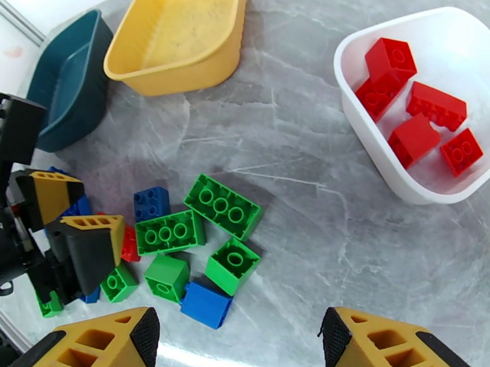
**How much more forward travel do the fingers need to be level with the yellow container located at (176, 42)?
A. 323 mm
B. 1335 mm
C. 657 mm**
A.

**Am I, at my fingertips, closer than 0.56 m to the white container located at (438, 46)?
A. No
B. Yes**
B.

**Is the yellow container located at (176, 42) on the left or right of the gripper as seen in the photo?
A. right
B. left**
B.

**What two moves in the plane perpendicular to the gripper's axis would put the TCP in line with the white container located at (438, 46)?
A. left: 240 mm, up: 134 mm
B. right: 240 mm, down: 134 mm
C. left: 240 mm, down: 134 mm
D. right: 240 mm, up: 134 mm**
D.

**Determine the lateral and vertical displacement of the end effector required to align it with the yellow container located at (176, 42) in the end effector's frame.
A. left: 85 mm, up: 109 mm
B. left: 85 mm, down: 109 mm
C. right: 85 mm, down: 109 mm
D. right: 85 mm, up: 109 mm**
A.

